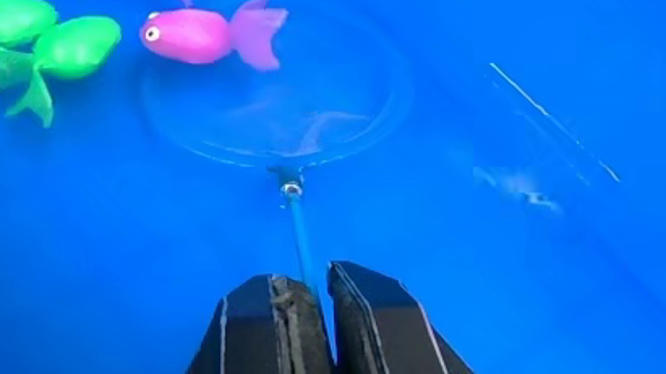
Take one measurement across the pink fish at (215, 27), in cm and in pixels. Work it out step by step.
Actual size ≈ 3.6 cm
Opposite edges: (147, 22), (274, 33)
Apparent size = √((274 - 147)² + (33 - 22)²) = 127 px
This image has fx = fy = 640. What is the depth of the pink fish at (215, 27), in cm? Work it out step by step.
Distance = focal length · actual size / apparent size = 640 · 3.6 / 127 = 18.1 cm
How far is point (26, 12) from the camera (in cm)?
17.1
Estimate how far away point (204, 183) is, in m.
0.161
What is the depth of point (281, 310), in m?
0.080
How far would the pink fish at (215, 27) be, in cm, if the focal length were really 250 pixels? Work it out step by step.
Distance = focal length · actual size / apparent size = 250 · 3.6 / 127 = 7.1 cm
